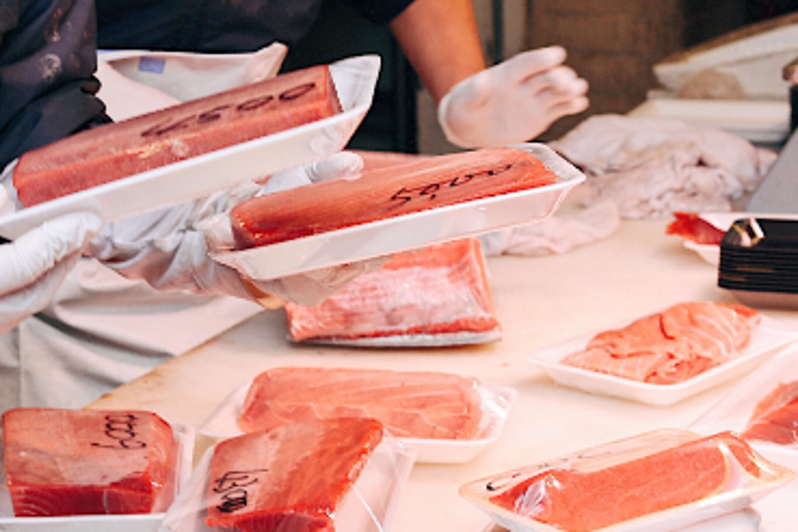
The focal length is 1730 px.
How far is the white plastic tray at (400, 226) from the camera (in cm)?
155.5
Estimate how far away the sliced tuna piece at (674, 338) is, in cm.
204.3
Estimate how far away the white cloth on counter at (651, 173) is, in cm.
288.7
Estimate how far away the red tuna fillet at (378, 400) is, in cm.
189.9
